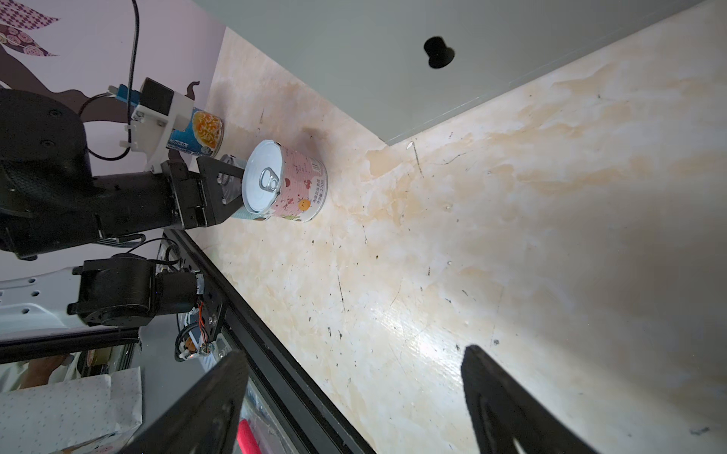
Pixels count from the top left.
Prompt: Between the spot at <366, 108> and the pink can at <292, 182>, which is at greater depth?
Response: pink can at <292, 182>

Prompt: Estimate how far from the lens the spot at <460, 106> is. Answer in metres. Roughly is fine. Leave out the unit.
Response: 0.19

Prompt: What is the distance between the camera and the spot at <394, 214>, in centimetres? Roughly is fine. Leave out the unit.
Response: 23

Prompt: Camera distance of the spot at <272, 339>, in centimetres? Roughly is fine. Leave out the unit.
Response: 31

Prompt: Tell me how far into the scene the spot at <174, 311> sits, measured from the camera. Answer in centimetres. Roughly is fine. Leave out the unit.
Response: 40

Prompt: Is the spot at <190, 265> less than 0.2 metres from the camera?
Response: nope

